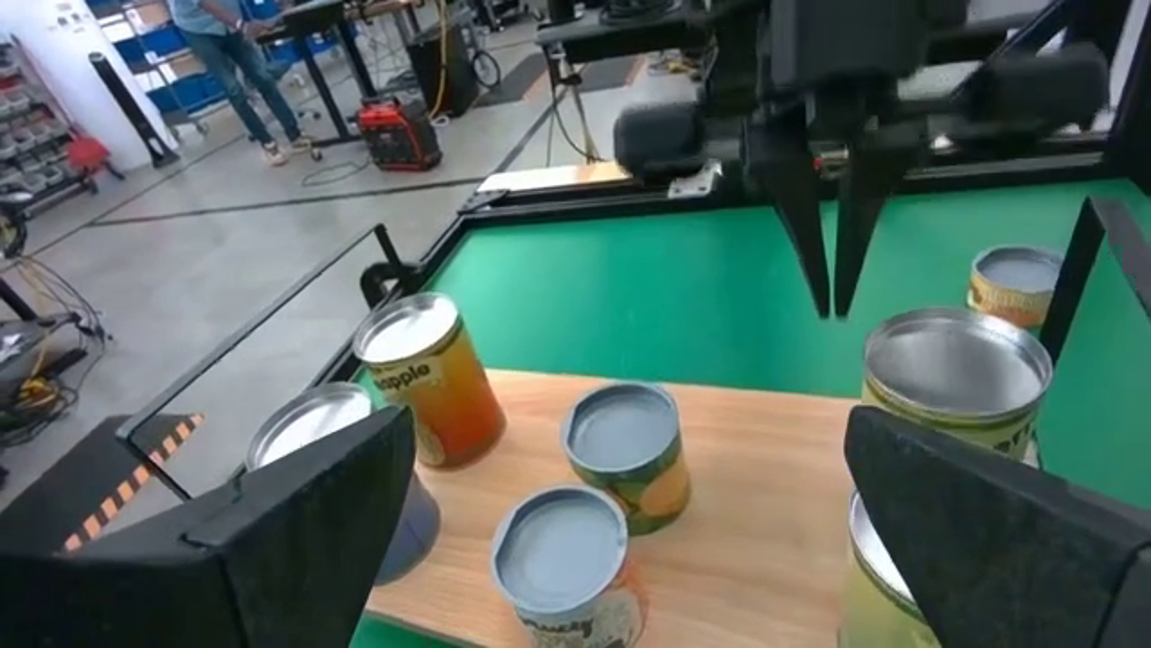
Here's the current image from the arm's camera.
Prompt: Counting items across the picture from one side, which side, left or right, should you count from for the green-and-yellow can at (957, 366) to be counted after the green can at (621, 425)?
Response: left

Prompt: From the camera's view, which side of the green can at (621, 425) should you push, left or right, to slide it away from the green-and-yellow can at (957, 366)?
Response: right

